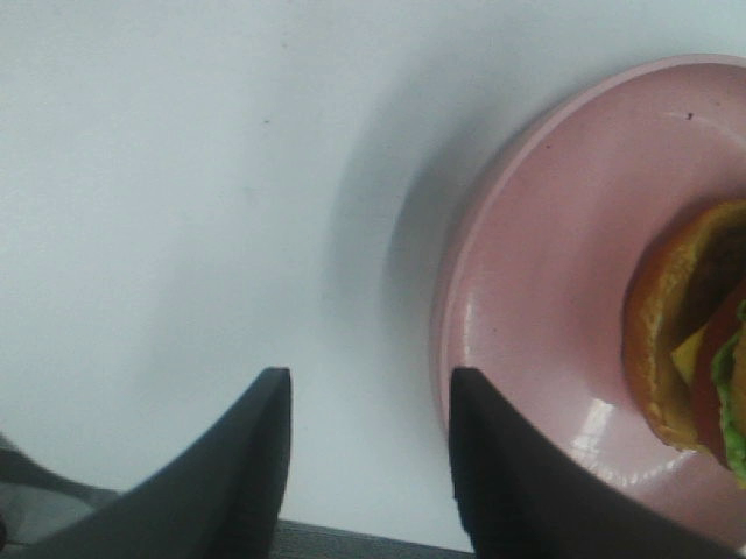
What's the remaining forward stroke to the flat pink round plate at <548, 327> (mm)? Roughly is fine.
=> 106
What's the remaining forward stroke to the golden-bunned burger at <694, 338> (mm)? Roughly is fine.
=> 77
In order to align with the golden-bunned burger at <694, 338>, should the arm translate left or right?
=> right
